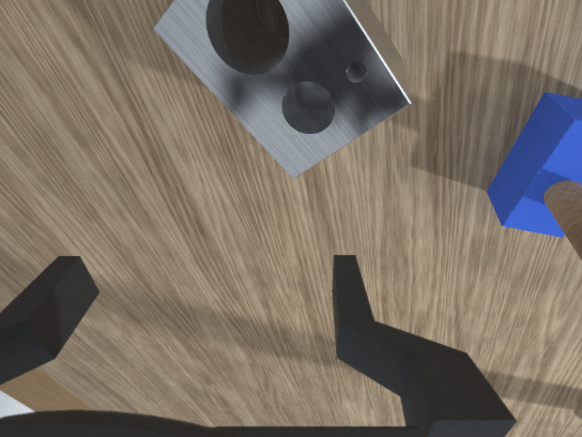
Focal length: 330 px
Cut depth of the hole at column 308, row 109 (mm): 26
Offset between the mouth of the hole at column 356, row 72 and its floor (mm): 3
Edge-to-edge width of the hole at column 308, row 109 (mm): 21
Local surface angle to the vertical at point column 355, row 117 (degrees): 90
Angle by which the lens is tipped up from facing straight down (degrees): 42
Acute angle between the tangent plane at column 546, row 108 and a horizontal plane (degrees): 90
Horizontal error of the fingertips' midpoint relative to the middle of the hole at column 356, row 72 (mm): 57
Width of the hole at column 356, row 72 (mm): 7
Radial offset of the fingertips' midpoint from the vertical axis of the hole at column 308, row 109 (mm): 35
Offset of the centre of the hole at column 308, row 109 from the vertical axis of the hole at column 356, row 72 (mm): 22
